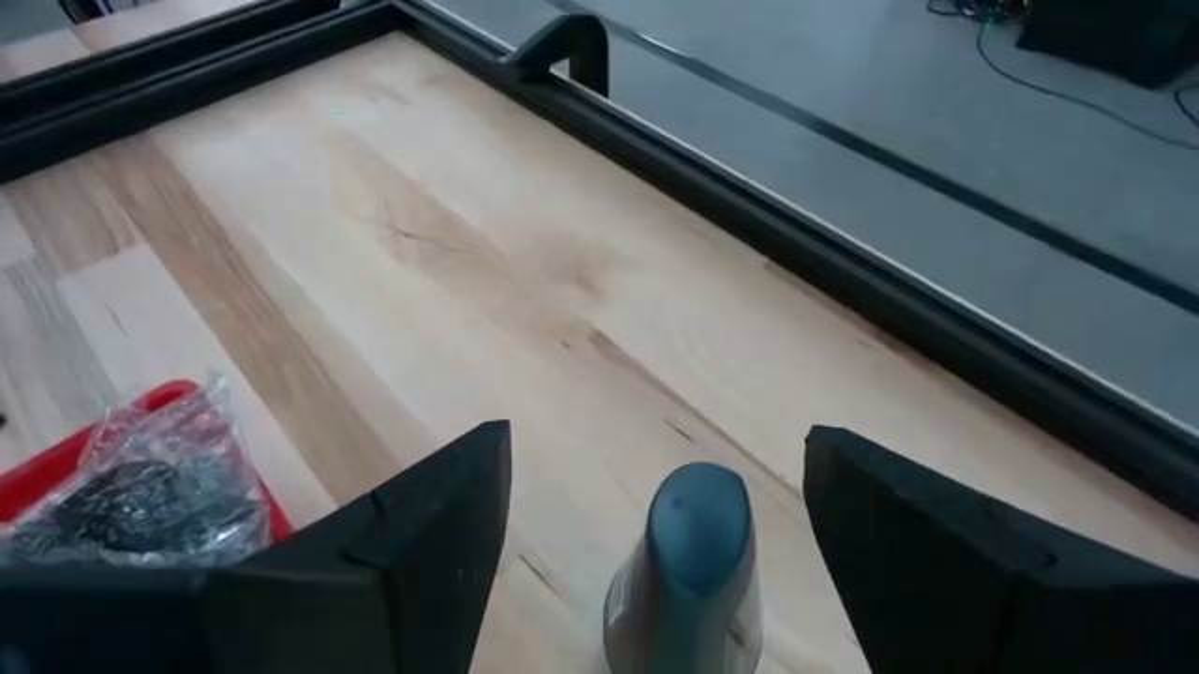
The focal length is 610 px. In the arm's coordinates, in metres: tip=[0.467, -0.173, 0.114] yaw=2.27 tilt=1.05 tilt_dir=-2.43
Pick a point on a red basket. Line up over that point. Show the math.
Red basket: at (30, 480)
Where the gripper would land: (652, 479)
Gap right in the picture ≈ -0.181 m
Gap up in the picture ≈ 0.027 m
Picture right, in the arm's axes = (cos(yaw), sin(yaw)) = (cos(2.27), sin(2.27)) = (-0.644, 0.765)
Picture up, in the arm's axes = (-sin(yaw), cos(yaw)) = (-0.765, -0.644)
Move = gap right * picture right + gap up * picture up = -0.181 * (-0.644, 0.765) + 0.027 * (-0.765, -0.644) = (0.096, -0.156) m
Goal = tip + move = (0.467, -0.173) + (0.096, -0.156) = (0.563, -0.329) m
Length of the move = sqrt(0.096^2 + (-0.156)^2) = 0.183 m
Lined up before moving (within 0.02 m)? 0.183 >= 0.02, so no
